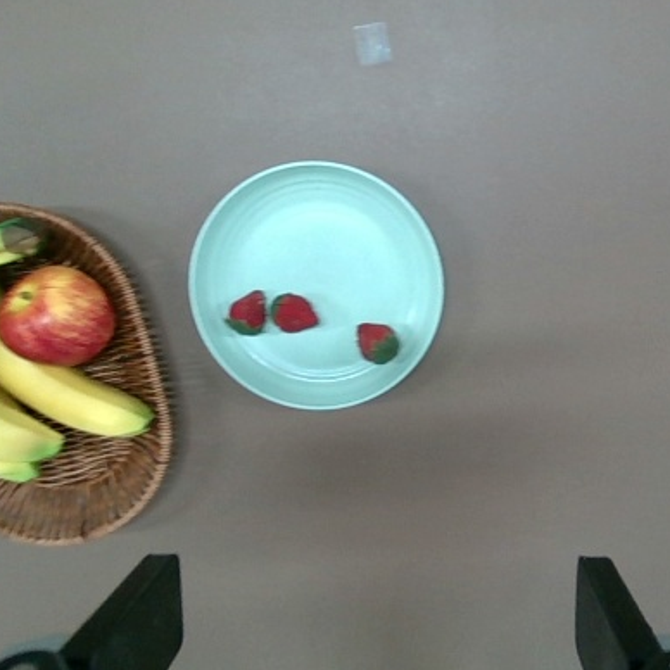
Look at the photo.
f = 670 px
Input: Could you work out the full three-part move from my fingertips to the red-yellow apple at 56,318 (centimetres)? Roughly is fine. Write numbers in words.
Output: twenty-five centimetres to the left, three centimetres up, thirty-one centimetres forward
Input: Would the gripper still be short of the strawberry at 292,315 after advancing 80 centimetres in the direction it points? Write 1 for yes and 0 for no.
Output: 0
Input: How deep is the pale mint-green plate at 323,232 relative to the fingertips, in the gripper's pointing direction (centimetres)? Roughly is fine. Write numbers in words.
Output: thirty-nine centimetres
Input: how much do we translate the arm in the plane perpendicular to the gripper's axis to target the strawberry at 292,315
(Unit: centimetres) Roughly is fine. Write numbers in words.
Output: nine centimetres to the left, three centimetres up
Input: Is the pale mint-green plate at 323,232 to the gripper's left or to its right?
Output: left
